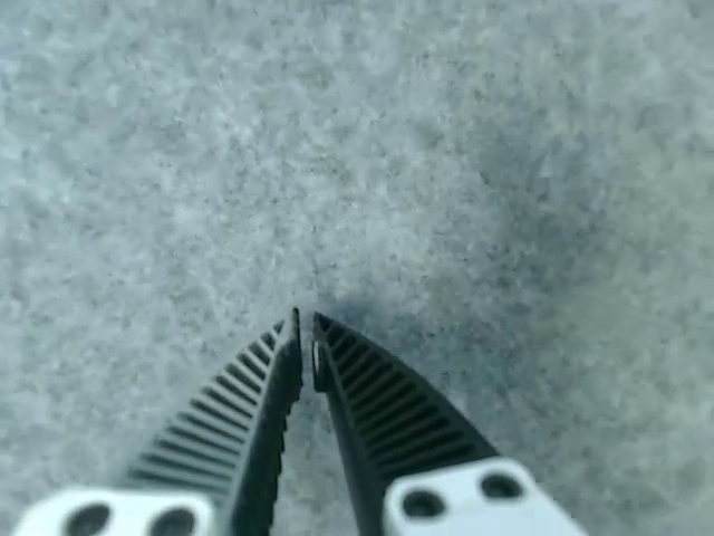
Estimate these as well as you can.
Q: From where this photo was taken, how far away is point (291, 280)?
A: Approximately 12.6cm
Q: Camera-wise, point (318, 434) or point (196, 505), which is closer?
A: Point (196, 505)
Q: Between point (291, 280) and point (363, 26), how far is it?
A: Approximately 6.4cm
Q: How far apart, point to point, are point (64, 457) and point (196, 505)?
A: Approximately 7.5cm
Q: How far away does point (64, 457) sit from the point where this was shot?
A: Approximately 12.6cm
